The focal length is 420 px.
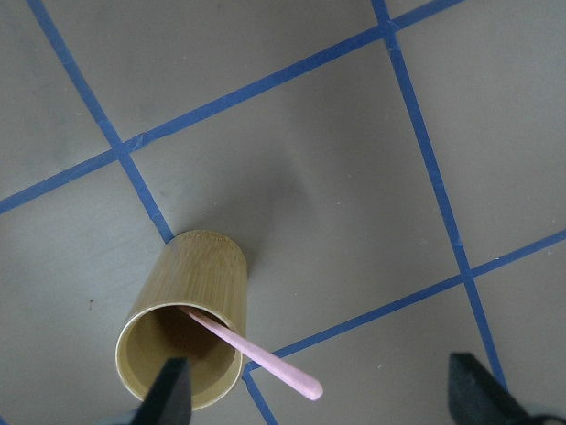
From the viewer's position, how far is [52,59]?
32.9cm

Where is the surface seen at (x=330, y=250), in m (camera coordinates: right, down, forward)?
(0.044, 0.035, 0.393)

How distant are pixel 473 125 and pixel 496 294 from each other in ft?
0.569

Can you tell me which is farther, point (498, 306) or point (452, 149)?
point (498, 306)

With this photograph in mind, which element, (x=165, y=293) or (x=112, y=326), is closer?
(x=165, y=293)

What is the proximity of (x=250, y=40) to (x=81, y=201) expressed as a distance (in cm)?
19.6

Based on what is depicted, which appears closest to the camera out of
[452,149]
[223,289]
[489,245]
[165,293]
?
[165,293]

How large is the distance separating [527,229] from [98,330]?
41.9 cm

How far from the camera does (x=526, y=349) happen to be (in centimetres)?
44.2

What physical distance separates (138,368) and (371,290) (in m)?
0.221

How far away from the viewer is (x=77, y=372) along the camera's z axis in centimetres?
41.7

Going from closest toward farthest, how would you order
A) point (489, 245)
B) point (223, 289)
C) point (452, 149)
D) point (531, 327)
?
1. point (223, 289)
2. point (452, 149)
3. point (489, 245)
4. point (531, 327)

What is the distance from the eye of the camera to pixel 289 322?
0.414 m

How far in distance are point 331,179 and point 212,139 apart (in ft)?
0.357

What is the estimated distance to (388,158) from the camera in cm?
36.9

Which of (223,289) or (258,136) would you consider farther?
(258,136)

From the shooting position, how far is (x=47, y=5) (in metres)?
0.317

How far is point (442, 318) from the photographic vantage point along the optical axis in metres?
0.423

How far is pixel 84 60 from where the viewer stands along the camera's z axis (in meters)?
0.330

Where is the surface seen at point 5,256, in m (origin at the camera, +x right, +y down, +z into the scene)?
(-0.245, 0.038, 0.376)

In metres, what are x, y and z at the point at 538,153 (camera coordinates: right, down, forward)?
(0.229, -0.053, 0.376)

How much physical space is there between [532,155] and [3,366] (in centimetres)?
53.4

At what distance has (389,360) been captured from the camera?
1.428 feet
